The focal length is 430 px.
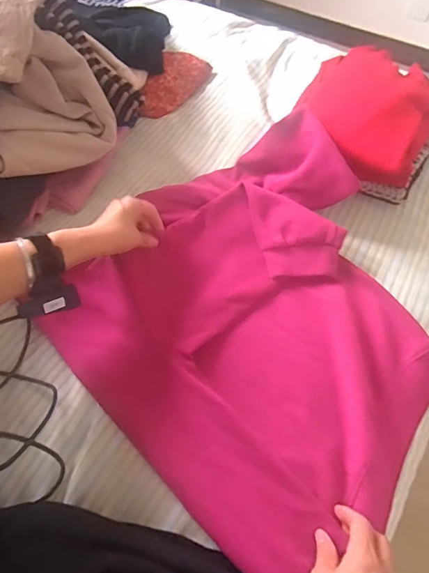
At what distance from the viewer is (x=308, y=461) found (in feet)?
1.74

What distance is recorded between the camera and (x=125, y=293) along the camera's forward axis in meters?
0.59

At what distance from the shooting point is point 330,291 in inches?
23.89

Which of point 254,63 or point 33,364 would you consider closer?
point 33,364

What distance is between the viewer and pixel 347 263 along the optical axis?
0.63 m

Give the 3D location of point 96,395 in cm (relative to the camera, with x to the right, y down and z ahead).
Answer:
(-14.8, 13.1, 55.3)

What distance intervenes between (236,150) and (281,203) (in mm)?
178

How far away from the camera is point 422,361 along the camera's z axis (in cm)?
60.1

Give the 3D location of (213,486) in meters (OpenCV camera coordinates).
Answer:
(-0.004, 0.210, 0.512)

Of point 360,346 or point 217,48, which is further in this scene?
point 217,48

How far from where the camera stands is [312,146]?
0.62 metres

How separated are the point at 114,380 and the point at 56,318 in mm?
116

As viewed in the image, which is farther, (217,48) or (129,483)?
(217,48)

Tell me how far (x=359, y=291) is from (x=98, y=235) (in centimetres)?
36.3

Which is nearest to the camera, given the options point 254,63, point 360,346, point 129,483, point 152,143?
point 129,483

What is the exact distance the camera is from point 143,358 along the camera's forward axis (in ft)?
1.83

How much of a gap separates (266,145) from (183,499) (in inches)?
19.28

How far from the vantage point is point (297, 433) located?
1.776 feet

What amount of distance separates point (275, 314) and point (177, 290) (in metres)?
0.14

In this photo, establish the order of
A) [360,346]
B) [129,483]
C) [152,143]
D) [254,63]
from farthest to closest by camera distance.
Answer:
1. [254,63]
2. [152,143]
3. [360,346]
4. [129,483]

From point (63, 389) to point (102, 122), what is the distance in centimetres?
40.0

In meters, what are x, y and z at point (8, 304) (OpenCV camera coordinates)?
(-0.283, 0.024, 0.576)

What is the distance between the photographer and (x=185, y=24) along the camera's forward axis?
949 millimetres
